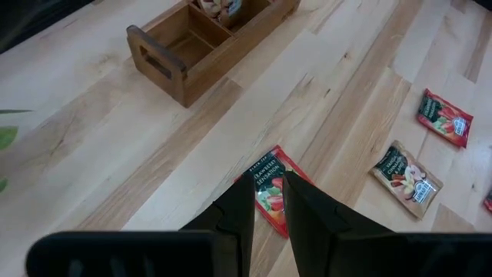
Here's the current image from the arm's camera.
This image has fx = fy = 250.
Which way — right or left — should the gripper move to back off from the brown wooden compartment box at (x=187, y=50)?
[A] left
[B] right
Answer: [B] right
in the picture, is the red strawberry sachet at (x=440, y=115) down or up relative to the dark green label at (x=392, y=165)?
[A] down
[B] up
Answer: [B] up
Select right or left: where is the brown wooden compartment box at (x=187, y=50) relative to the red strawberry sachet in the photo?
[A] left
[B] right
Answer: [A] left
Assuming the camera doesn't move, which way should the dark green label be pushed sideways so it sits in the horizontal centre of the image?
[A] left
[B] right
Answer: [A] left
Compared to the dark green label, is the brown wooden compartment box at (x=187, y=50) down or up on screen?
[A] up
[B] down
Answer: [A] up
